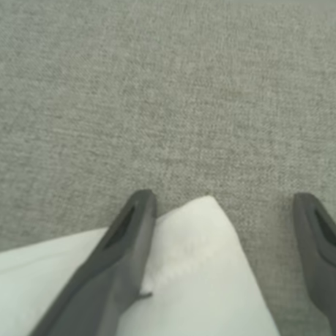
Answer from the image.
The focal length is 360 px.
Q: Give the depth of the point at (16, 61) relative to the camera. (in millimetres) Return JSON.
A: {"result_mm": 136}
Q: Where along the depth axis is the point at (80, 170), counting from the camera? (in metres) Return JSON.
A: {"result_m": 0.112}
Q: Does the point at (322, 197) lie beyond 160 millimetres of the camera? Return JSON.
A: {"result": false}
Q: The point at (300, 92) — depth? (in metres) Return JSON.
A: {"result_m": 0.129}
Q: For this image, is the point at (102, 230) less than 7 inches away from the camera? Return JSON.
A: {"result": true}
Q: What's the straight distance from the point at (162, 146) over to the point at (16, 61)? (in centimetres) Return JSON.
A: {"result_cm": 6.4}
